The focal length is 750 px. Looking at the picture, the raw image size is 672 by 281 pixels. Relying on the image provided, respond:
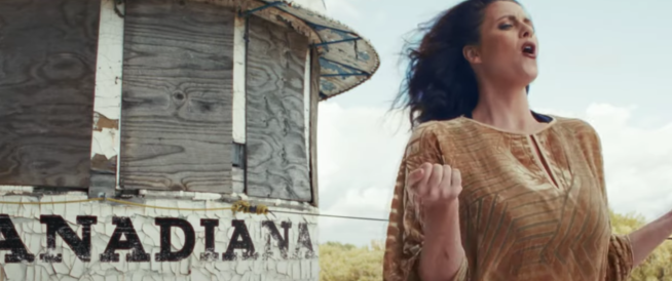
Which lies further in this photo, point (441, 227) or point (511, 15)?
point (511, 15)

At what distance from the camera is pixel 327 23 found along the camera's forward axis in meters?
7.67

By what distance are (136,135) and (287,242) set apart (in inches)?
71.1

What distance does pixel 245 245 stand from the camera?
6.97m

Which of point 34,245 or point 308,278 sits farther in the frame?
point 308,278

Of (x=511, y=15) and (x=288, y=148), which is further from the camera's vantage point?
(x=288, y=148)

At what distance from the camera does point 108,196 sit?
255 inches

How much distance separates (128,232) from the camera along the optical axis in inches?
255

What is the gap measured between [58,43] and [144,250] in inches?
77.2

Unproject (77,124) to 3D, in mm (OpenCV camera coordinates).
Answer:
(-2211, -137, 6542)

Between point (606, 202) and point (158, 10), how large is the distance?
5730 mm

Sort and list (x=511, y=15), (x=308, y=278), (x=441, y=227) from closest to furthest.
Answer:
(x=441, y=227) → (x=511, y=15) → (x=308, y=278)

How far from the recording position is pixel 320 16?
7471 millimetres

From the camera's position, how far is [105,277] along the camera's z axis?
251 inches

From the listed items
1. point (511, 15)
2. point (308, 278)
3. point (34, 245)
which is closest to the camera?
point (511, 15)

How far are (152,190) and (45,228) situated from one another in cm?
90

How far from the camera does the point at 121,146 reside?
6622 millimetres

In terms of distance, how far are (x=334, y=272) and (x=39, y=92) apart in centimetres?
2101

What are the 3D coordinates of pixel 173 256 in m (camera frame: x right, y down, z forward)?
(-1.41, 1.01, 6.58)

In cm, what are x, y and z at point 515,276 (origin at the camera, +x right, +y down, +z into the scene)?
(38, 29, 158)

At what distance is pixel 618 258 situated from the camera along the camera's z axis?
1845 mm

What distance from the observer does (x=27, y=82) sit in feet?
21.6

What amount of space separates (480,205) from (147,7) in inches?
227
